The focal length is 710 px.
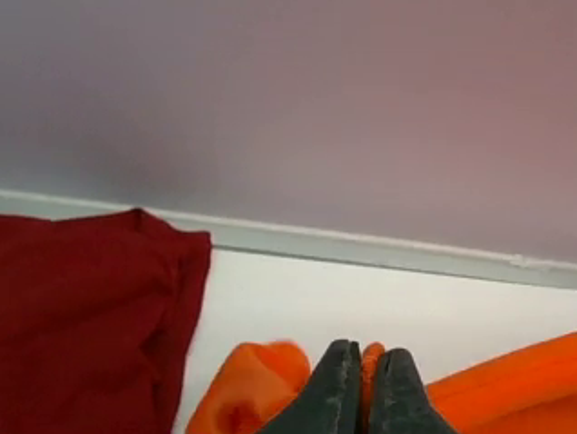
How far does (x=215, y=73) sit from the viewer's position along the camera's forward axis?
0.546 m

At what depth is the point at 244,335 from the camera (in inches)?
23.47

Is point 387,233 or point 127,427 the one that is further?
point 387,233

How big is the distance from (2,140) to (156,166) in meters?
0.120

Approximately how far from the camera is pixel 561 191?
61.7 centimetres

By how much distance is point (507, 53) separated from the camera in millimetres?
510

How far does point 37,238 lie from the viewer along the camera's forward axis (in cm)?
59.2

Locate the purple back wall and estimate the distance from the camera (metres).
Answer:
(400, 35), 0.506 metres

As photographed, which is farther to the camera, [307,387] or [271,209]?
[271,209]

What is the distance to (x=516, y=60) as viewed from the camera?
513mm

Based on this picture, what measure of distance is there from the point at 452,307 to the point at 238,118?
256 mm

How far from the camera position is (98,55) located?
1.779ft

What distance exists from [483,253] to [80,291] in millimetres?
371

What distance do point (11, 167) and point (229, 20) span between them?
0.820ft

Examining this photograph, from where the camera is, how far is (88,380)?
52.2 centimetres

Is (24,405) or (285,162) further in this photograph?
(285,162)

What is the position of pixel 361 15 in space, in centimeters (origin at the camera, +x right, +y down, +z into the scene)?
(5.1, -13.8, 49.7)

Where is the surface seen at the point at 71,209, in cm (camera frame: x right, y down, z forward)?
(-18.5, -0.5, 65.5)
